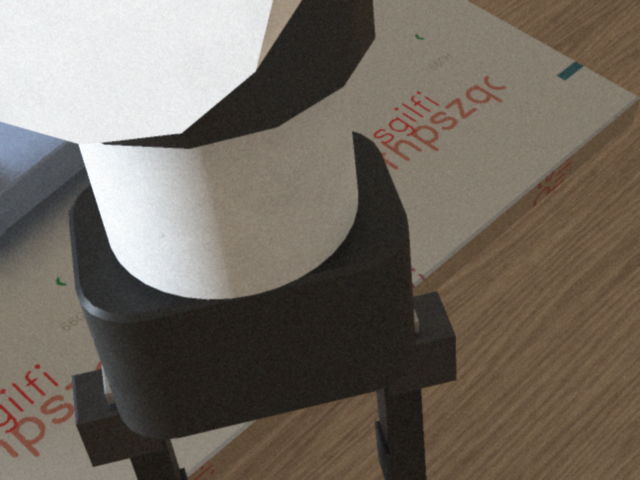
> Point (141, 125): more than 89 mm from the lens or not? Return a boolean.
True
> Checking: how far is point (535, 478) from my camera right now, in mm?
1625
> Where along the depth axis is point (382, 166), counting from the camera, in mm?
320
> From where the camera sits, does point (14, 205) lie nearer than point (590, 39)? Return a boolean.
True
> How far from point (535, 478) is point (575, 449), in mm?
78
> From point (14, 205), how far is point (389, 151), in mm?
276
